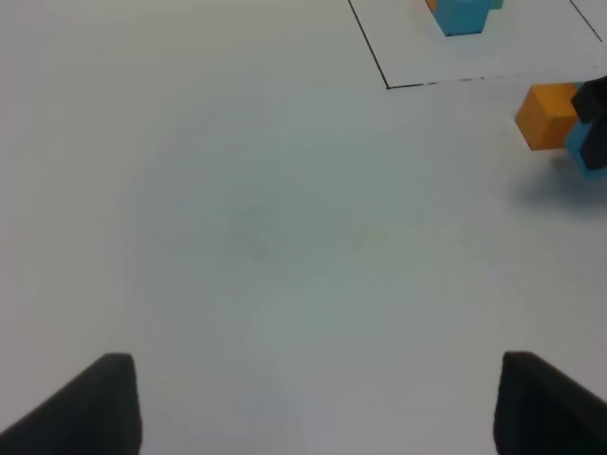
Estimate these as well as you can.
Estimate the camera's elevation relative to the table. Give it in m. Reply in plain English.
The camera is 0.343 meters above the table.

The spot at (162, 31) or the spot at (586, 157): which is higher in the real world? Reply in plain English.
Of the spot at (162, 31) and the spot at (586, 157), the spot at (586, 157) is higher.

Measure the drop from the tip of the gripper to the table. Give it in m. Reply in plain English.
To bring its tips level with the table, the hand must descend 0.227 meters.

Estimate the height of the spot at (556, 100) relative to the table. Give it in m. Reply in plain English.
Measured up from the table, the spot at (556, 100) is at 0.037 meters.

